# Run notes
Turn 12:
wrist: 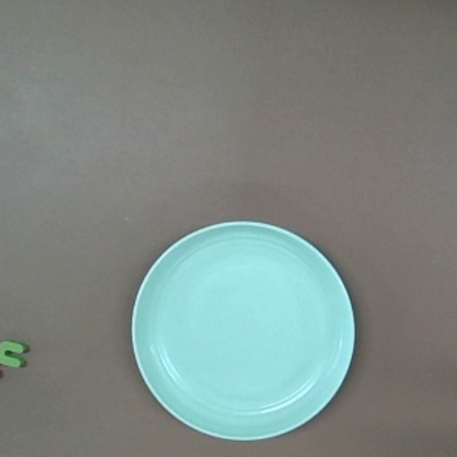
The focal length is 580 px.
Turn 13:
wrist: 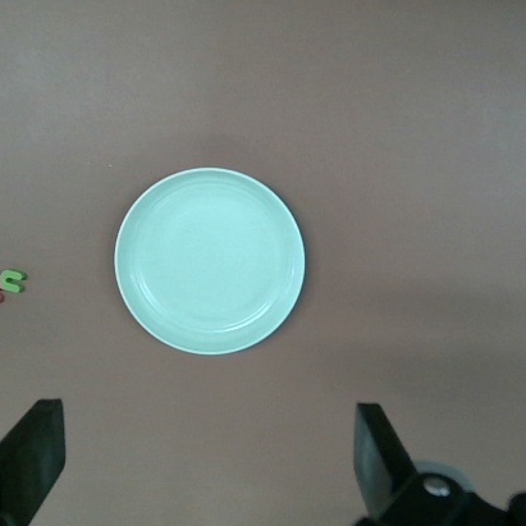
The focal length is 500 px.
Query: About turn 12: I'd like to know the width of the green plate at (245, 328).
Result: Best guess: 7.9 inches.
